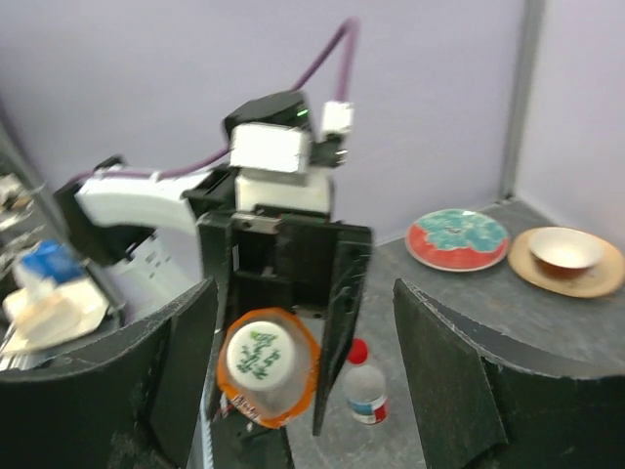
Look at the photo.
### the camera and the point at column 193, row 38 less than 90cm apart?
yes

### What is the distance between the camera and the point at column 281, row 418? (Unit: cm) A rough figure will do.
21cm

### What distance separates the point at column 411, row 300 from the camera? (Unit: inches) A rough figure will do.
5in

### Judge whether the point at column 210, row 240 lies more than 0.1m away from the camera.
yes

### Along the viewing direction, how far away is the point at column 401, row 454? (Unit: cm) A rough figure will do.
56cm

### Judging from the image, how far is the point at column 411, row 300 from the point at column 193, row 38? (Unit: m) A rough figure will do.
0.66m

